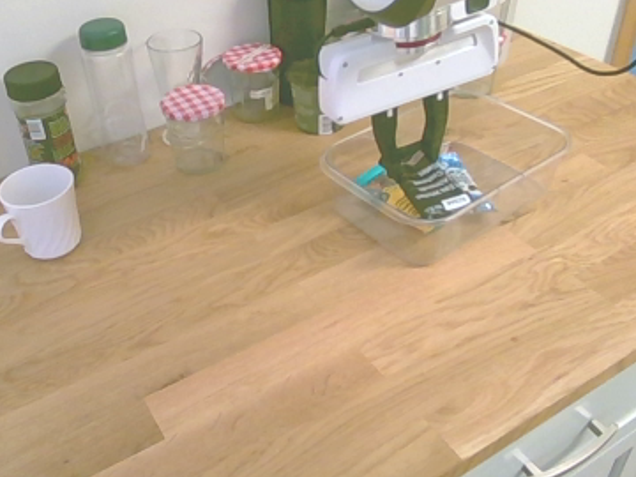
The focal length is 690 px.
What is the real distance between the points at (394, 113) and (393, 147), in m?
0.04
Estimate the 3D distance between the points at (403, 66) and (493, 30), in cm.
10.2
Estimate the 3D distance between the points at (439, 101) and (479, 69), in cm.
5.2
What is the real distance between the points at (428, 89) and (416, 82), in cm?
1.9
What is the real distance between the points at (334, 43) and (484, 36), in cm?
16.5
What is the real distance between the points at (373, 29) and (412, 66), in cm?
5.9
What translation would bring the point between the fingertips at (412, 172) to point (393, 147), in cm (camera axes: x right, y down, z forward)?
-3.1, -2.5, -4.1
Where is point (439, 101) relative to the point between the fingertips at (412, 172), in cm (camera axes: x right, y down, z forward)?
1.7, -7.3, -4.7
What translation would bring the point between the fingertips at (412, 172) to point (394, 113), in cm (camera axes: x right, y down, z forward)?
-3.3, -5.8, -6.1
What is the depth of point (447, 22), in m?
0.66
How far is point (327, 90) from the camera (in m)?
0.68
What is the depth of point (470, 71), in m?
0.72
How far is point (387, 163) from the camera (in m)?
0.77
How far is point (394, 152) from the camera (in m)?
0.75
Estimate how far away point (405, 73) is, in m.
0.69
